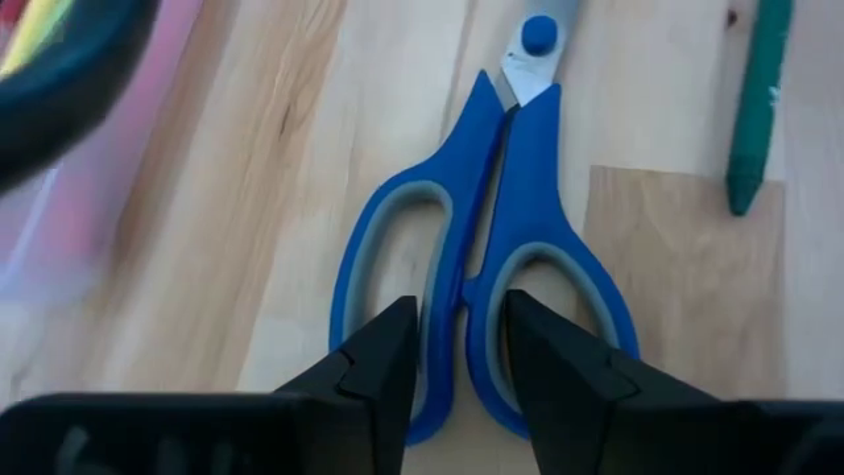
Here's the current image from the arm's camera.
<question>Relative to the blue-handled scissors near <532, 232>, is the gripper on the right or the left in this photo?</question>
<answer>left</answer>
<question>For the dark green marker near <760, 90> to end up at the blue-handled scissors near <532, 232>, does it shift right or left?</question>
<answer>left</answer>
<question>To avoid the blue-handled scissors near <532, 232>, does the gripper need to move down or up in the image?</question>
<answer>down</answer>
